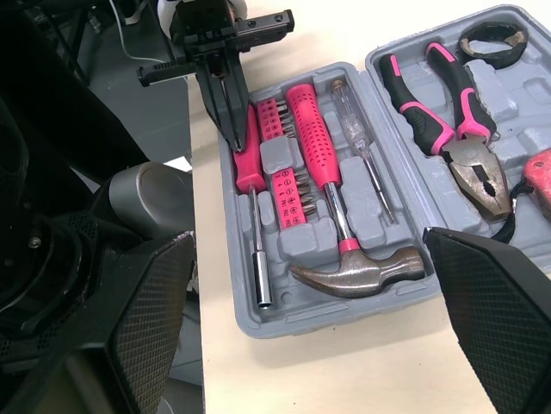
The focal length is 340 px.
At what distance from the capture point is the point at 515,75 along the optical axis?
0.235 meters

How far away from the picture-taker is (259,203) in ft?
0.759

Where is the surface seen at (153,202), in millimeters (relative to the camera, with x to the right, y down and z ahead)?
(-136, -9, 372)

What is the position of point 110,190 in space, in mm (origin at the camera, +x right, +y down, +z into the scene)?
(-186, -22, 376)

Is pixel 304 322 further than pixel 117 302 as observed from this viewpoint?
Yes

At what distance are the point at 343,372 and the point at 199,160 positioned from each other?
19.1cm

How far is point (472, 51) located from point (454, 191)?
0.123m

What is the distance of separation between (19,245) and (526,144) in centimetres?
34.0

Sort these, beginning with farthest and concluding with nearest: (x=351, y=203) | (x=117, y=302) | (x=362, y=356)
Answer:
(x=351, y=203) → (x=362, y=356) → (x=117, y=302)

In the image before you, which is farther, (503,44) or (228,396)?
(503,44)

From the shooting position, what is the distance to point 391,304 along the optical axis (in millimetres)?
176

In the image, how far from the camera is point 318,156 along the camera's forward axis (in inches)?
9.16

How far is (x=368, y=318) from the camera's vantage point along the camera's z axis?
18.7cm

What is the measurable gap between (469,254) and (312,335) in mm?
134

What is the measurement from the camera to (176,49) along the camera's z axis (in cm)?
24.0

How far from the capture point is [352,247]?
197 millimetres

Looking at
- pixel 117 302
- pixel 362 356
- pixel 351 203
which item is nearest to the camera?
pixel 117 302

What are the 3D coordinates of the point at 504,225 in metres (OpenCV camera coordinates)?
(0.126, 0.008, 0.188)

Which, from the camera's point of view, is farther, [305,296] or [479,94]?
[479,94]

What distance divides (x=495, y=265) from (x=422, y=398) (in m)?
0.124

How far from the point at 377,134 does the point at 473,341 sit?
172mm

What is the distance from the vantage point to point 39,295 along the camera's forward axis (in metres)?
0.249

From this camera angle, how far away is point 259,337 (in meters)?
0.184
